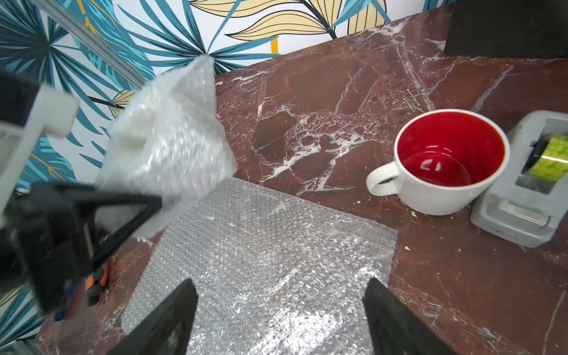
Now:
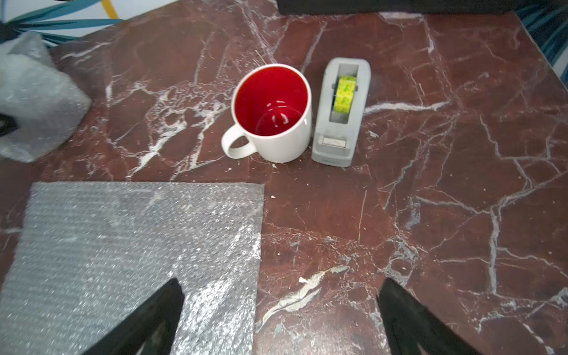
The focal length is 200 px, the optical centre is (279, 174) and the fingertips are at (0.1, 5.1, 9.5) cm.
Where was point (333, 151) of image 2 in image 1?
[519, 224]
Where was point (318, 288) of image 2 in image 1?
out of view
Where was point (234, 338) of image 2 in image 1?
out of view
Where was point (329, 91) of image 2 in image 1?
[524, 149]
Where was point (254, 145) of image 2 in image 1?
[397, 187]
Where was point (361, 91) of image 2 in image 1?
out of view
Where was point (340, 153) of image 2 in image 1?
[532, 229]
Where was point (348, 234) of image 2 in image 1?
[523, 341]
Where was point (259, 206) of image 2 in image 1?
[388, 252]
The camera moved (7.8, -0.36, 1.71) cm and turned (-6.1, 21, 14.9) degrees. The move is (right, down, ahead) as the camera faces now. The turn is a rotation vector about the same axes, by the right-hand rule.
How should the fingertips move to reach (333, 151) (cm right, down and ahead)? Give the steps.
Same point in image 1: (519, 224)
Lens distortion: small
Without the rotation = (519, 224) rotated by (6.1, -21, -14.9) degrees = (391, 154)
Shift in x = 391 - 333 = 58 px
Pixels from centre = 391 - 279 = 112 px
Depth = (focal length · move right - pixels from centre · move ahead) / shift = (200 · 7.8 - 112 · 1.71) / 58 = (1560 - 191.52) / 58 = 1368.48 / 58 = 23.6 cm
Right of the camera = (x - centre x) · depth / focal length = (333 - 279) · 23.6 / 200 = 6.4 cm
Down from the camera = (y - centre y) · depth / focal length = (151 - 174) · 23.6 / 200 = -2.7 cm
From the fingertips = (right, down, depth) - fingertips = (6.4, -2.7, 23.6) - (0.1, 5.1, 9.5) = (6.3, -7.8, 14.1) cm
Is that point where the fingertips would close? no
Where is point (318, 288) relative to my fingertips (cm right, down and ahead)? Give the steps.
Same point in image 1: out of view, so can't triangulate
Estimated depth ≈ 23.3 cm
Right of the camera ≈ 4.6 cm
Down from the camera ≈ 12.4 cm
From the fingertips = (right, down, depth) - fingertips = (4.6, 12.4, 23.3) - (0.1, 5.1, 9.5) = (4.5, 7.3, 13.8) cm
Is that point where the fingertips would close? no
